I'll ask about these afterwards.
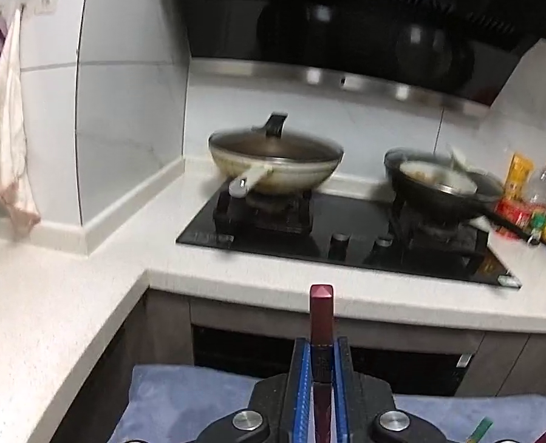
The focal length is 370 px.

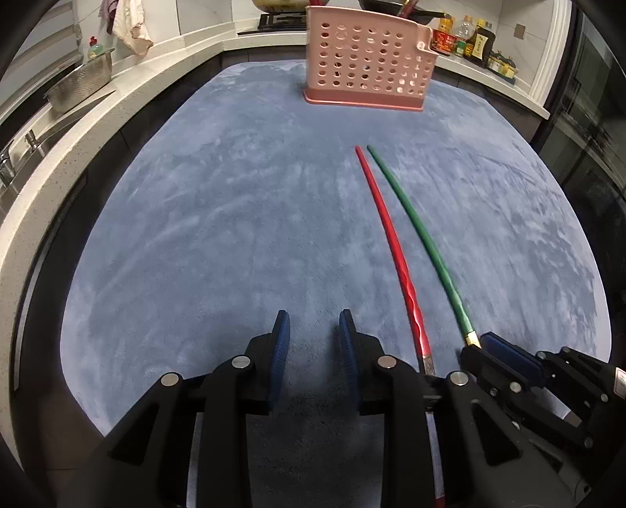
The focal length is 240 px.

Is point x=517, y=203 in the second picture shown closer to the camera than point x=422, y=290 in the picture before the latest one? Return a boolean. true
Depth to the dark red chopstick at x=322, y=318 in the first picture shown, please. 4.7 inches
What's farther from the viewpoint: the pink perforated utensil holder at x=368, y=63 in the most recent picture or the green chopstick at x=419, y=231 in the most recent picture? the pink perforated utensil holder
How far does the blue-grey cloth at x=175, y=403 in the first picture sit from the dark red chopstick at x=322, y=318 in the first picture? 16.4 inches
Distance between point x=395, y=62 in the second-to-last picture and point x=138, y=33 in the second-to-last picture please 25.4 inches
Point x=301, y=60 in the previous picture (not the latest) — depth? 37.6 inches
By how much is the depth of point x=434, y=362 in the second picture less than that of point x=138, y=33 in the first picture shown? 23.2 inches
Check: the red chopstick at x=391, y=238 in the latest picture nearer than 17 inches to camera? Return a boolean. true
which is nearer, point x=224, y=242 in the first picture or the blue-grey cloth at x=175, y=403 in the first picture the blue-grey cloth at x=175, y=403 in the first picture
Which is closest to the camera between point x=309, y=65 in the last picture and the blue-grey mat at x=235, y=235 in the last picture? the blue-grey mat at x=235, y=235 in the last picture
